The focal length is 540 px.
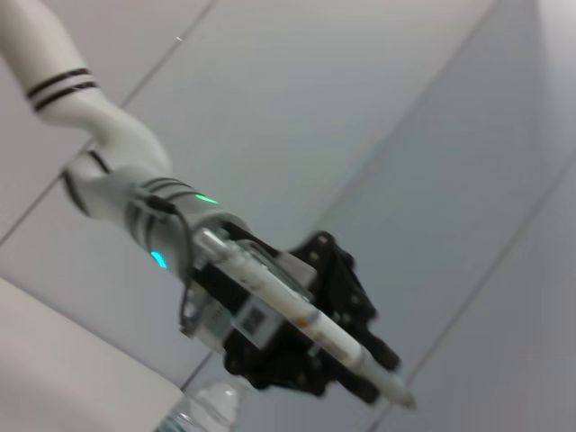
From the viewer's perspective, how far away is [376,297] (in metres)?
0.821

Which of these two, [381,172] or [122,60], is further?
[381,172]

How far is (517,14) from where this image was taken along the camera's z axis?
3.329ft

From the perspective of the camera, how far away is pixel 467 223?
0.793 m

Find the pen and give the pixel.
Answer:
(305, 315)

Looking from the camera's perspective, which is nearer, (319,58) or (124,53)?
(124,53)

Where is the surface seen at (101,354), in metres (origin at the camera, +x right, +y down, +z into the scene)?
(-0.300, 0.213, 0.855)

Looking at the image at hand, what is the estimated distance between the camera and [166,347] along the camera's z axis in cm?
98.6

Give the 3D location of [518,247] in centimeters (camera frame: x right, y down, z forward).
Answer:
(29.2, 3.9, 71.3)

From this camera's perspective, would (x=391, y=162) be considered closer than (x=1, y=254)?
No

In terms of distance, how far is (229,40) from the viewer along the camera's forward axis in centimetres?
89.2

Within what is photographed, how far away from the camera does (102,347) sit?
0.886 metres

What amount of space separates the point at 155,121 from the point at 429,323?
518 millimetres

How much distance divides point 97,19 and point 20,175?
25.4cm

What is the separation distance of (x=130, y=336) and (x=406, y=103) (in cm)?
67.6

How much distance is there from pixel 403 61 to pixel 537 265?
0.526 meters

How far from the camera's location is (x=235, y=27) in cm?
89.0

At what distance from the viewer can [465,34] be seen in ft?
3.569
